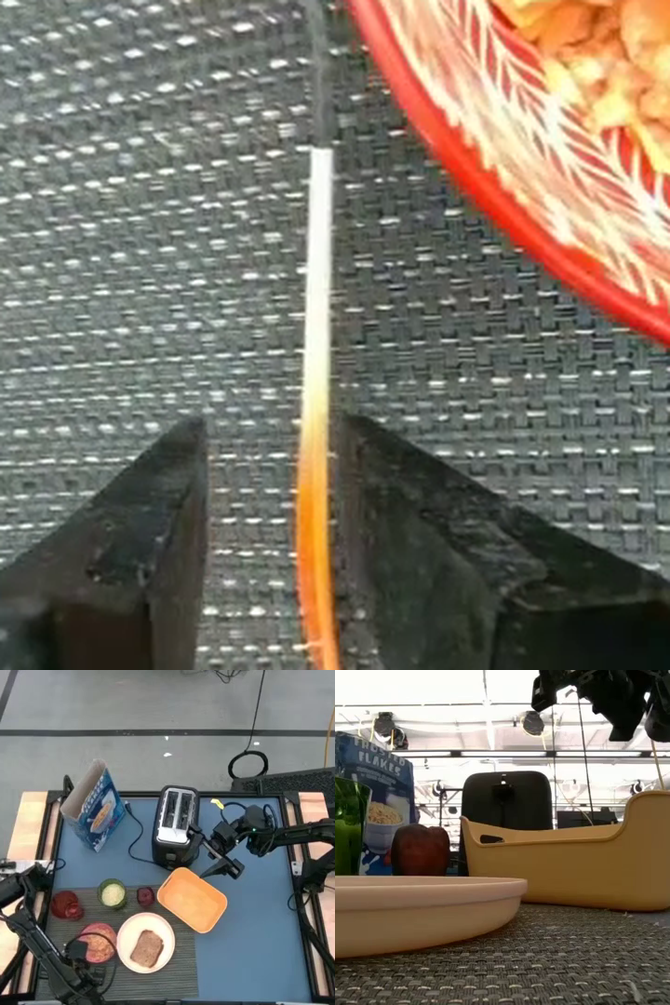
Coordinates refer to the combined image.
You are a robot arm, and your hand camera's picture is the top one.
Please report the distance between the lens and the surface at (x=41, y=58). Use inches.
4.7 inches

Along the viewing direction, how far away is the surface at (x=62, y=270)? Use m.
0.129 metres

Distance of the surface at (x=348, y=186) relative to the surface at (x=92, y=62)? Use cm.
5.1 centimetres

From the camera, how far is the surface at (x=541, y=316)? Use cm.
12.3 centimetres

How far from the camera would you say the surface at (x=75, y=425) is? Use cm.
13.9 centimetres

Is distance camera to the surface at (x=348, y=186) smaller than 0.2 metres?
Yep

